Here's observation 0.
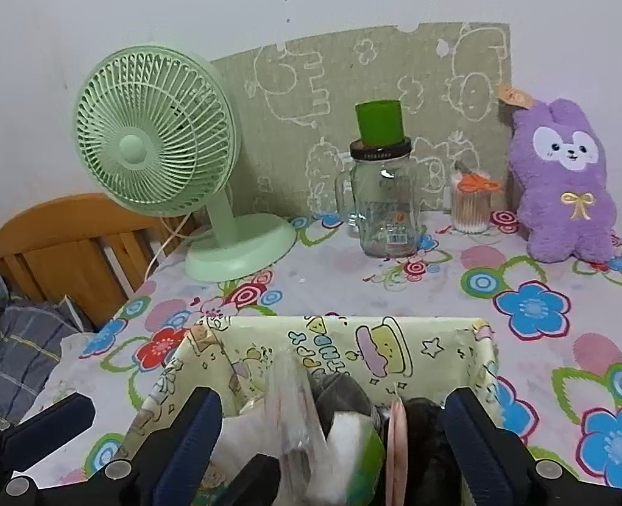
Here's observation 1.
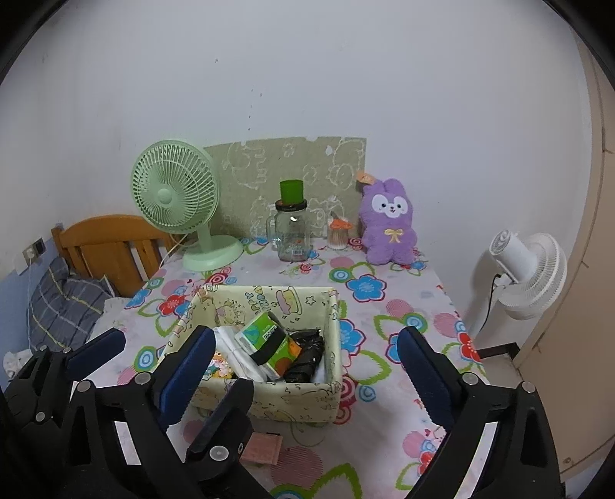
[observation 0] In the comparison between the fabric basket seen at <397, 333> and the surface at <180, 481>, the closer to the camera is the surface at <180, 481>.
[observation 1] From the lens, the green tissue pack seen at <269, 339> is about 10.6 in away.
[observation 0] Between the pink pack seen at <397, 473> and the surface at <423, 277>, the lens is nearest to the pink pack seen at <397, 473>.
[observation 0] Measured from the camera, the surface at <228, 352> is 10.4 in away.
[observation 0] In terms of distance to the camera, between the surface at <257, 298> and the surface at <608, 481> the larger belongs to the surface at <257, 298>.
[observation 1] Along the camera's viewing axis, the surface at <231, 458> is 2.4 in out.
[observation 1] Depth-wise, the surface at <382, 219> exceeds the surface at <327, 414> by 11.9 in.
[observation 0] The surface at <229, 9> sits 18.9 in from the camera.
